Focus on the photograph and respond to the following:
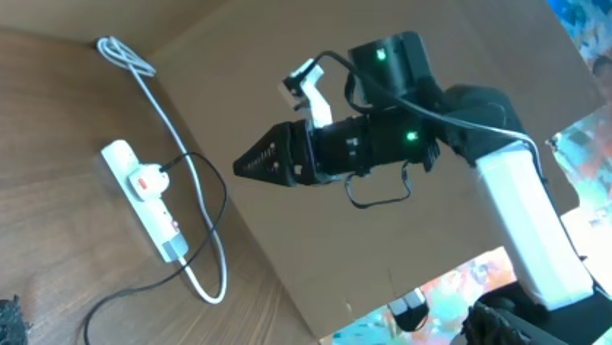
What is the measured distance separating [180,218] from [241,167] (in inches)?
13.38

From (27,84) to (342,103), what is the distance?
639 mm

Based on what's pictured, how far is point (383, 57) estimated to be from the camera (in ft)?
1.498

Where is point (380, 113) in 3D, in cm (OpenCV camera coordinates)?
(7.2, -5.9, 47.9)

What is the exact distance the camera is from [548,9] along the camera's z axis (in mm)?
992

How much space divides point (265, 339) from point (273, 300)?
153mm

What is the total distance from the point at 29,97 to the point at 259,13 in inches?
22.37

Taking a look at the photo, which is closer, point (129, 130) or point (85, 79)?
point (85, 79)

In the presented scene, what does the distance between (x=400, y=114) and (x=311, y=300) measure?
765 mm

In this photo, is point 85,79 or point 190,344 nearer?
point 190,344

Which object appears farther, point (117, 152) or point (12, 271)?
point (117, 152)

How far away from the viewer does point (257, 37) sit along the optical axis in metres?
1.041

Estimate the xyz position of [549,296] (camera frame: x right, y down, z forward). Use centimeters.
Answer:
(24.1, 12.2, 50.0)

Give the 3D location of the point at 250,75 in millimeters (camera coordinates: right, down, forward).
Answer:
(-127, -219, 1056)

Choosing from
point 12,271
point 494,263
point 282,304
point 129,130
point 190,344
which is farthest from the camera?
point 494,263

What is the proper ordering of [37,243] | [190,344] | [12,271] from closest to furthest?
[12,271] → [37,243] → [190,344]

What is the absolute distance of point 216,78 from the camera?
3.495 ft

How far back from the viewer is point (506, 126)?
46.3cm

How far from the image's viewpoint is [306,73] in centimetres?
51.7

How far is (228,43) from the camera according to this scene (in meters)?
1.049

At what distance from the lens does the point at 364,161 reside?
491 millimetres

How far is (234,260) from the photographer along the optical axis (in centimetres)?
94.2

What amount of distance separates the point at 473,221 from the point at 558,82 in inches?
13.07
